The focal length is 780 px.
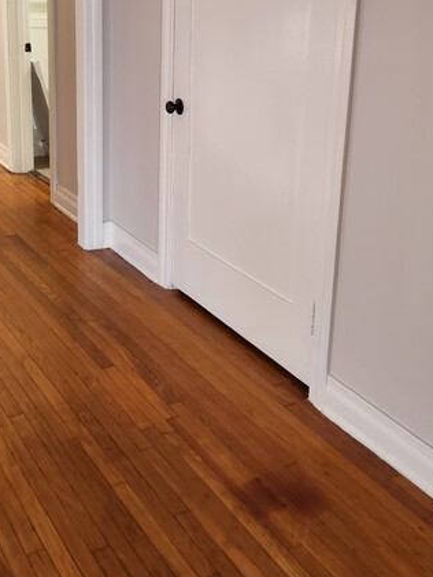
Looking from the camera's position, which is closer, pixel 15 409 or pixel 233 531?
pixel 233 531

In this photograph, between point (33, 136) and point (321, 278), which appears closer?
point (321, 278)

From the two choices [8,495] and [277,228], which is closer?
[8,495]

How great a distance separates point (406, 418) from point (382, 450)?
157 mm

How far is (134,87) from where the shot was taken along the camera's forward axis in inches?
144

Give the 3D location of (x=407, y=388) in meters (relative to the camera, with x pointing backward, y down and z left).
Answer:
(-2.44, 0.30, -0.58)

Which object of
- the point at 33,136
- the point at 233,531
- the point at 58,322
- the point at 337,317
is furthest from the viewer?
the point at 33,136

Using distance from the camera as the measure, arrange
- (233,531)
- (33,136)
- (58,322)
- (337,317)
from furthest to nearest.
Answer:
(33,136), (58,322), (337,317), (233,531)

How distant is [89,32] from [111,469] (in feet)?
7.24

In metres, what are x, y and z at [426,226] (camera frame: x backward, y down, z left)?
(-2.23, -0.18, -0.60)

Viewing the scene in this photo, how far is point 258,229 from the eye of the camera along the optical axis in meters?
2.98

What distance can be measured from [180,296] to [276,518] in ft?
4.97

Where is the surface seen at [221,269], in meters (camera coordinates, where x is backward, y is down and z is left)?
(-3.27, -0.08, -0.02)

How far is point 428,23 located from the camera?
207cm

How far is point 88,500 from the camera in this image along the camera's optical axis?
2.33 metres

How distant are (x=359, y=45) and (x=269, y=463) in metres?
1.32

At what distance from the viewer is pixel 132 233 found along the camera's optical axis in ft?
13.1

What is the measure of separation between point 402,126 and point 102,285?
75.1 inches

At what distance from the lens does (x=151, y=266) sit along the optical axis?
12.5 feet

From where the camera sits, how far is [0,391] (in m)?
2.84

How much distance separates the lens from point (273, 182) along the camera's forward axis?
2.84 metres

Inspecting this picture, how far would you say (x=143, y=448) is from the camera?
2564 mm

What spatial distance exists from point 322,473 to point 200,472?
0.38m
